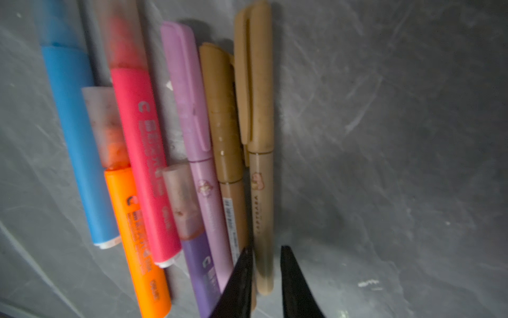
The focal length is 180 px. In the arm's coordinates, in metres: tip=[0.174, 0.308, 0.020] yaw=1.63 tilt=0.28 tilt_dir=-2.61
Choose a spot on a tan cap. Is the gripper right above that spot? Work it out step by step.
Tan cap: pixel (254, 82)
Going straight down, the gripper lands at: (262, 254)
Offset right in the image ≈ -0.003 m
Offset up in the image ≈ 0.080 m
Image right, in the arm's axes = (cos(yaw), sin(yaw)) = (cos(1.63), sin(1.63)) = (-0.059, 0.998)
Image up, in the arm's axes = (-sin(yaw), cos(yaw)) = (-0.998, -0.059)
Move = offset right * image right + offset up * image up = -0.003 * (-0.059, 0.998) + 0.080 * (-0.998, -0.059) = (-0.080, -0.008) m
Target = tip + move = (0.174, 0.308) + (-0.080, -0.008) = (0.094, 0.300) m
Length of the move = sqrt((-0.080)^2 + (-0.008)^2) = 0.080 m
Lined up (within 0.02 m)? 0.080 >= 0.02, so no
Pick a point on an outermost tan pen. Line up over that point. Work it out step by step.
Outermost tan pen: pixel (261, 198)
Going straight down, the gripper lands at: (262, 254)
Offset right in the image ≈ -0.001 m
Offset up in the image ≈ 0.030 m
Image right, in the arm's axes = (cos(yaw), sin(yaw)) = (cos(1.63), sin(1.63)) = (-0.059, 0.998)
Image up, in the arm's axes = (-sin(yaw), cos(yaw)) = (-0.998, -0.059)
Move = offset right * image right + offset up * image up = -0.001 * (-0.059, 0.998) + 0.030 * (-0.998, -0.059) = (-0.030, -0.003) m
Target = tip + move = (0.174, 0.308) + (-0.030, -0.003) = (0.144, 0.305) m
Length of the move = sqrt((-0.030)^2 + (-0.003)^2) = 0.030 m
Lined up before the move (within 0.02 m)? 0.030 >= 0.02, so no
